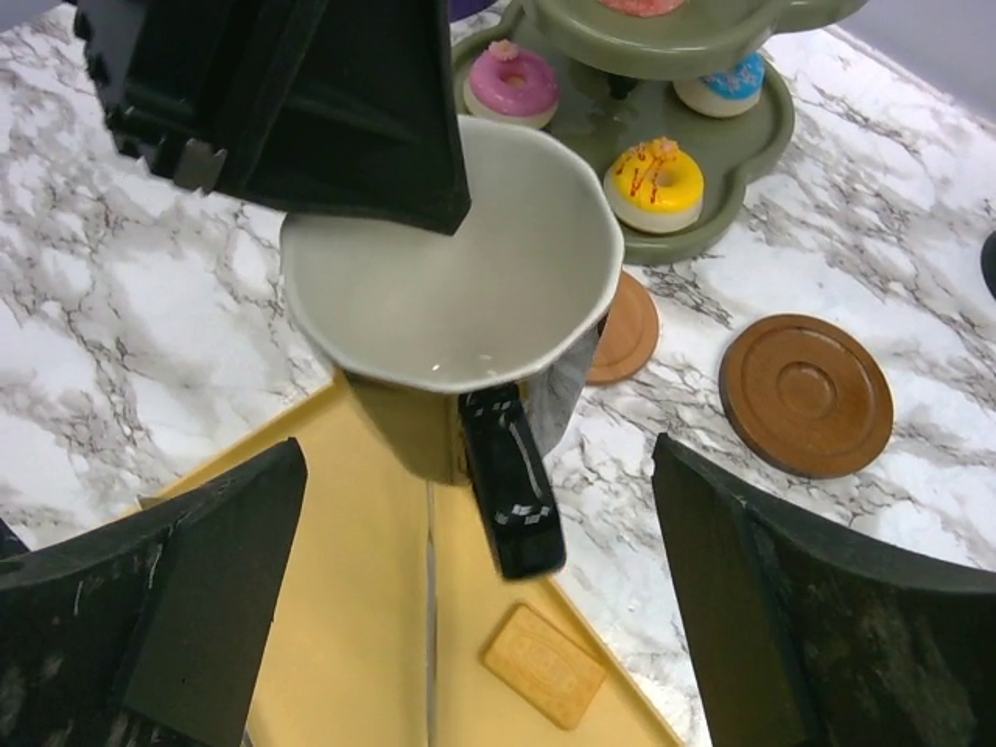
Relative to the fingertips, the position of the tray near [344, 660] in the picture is lower.
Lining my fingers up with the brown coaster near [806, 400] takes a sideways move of 20.0 centimetres right.
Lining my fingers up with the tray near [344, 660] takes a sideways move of 7.3 centimetres left.
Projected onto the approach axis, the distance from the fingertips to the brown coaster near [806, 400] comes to 15.4 centimetres.
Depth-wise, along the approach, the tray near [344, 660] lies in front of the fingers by 0.7 centimetres.
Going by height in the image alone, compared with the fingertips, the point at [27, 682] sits lower.
